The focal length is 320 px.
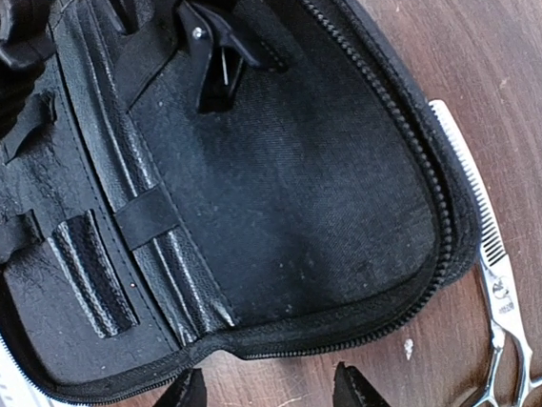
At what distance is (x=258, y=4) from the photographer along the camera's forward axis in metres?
0.076

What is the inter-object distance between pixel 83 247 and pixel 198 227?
0.058m

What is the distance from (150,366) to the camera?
121mm

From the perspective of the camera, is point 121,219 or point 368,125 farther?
point 121,219

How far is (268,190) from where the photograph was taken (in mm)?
95

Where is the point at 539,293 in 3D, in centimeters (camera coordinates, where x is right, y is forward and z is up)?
(10.8, 9.5, -3.5)

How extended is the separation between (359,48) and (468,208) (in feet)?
0.137

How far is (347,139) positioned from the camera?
76mm

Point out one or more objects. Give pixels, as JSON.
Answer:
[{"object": "slender silver ring-handled scissors", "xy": [492, 289]}]

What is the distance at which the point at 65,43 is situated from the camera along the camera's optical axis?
0.422ft

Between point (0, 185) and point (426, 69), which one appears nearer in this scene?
point (426, 69)

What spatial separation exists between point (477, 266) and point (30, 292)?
0.652 ft

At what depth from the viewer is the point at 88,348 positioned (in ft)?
0.406

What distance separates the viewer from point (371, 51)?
0.062 m

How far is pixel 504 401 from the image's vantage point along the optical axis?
9.8 centimetres

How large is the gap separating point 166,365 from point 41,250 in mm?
81

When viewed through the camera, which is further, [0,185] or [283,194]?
[0,185]

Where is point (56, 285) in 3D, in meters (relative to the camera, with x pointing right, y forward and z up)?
(-0.101, 0.126, -0.038)
